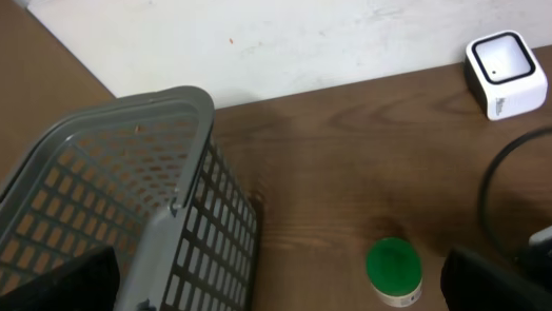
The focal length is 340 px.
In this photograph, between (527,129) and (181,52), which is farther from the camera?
(181,52)

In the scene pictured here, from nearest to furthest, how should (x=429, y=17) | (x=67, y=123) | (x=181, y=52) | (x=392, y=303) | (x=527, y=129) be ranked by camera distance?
(x=392, y=303), (x=67, y=123), (x=527, y=129), (x=429, y=17), (x=181, y=52)

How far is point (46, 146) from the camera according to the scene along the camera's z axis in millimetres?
481

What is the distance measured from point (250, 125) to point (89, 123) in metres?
0.339

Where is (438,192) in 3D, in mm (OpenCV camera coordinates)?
(252, 57, 529)

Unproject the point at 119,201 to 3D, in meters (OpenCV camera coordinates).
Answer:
(-0.270, 0.080, 0.594)

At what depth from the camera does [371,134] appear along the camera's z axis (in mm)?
630

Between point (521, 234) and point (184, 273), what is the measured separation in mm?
437

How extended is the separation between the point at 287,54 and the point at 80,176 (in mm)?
427

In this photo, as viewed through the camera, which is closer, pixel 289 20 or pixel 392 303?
pixel 392 303

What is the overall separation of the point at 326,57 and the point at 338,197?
0.282 meters

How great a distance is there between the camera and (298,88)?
0.748 metres

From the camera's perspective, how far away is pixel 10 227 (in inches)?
17.00

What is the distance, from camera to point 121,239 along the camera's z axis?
597 mm

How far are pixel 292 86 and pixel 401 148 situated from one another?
276 mm

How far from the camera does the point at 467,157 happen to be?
1.778ft

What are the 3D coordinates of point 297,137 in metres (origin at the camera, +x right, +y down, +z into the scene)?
(0.043, -0.036, 0.687)

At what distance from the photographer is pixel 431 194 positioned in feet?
1.740

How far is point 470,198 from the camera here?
50.7 centimetres

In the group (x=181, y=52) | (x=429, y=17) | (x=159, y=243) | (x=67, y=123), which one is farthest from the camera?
(x=181, y=52)

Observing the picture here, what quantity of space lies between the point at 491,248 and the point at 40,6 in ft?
2.856

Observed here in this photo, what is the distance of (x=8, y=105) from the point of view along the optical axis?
590mm
